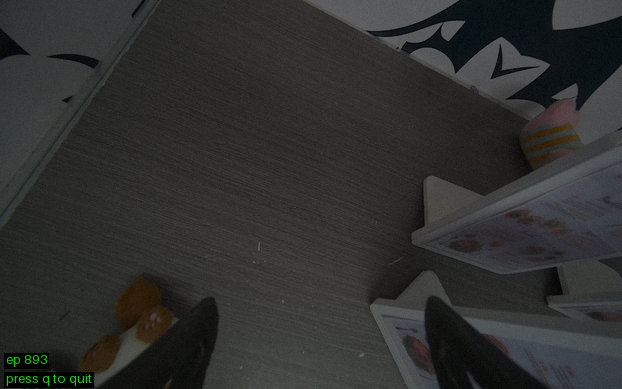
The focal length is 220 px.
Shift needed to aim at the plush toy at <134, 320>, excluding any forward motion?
174 millimetres to the left, then 112 millimetres down
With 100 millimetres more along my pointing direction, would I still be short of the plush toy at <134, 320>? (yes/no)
no
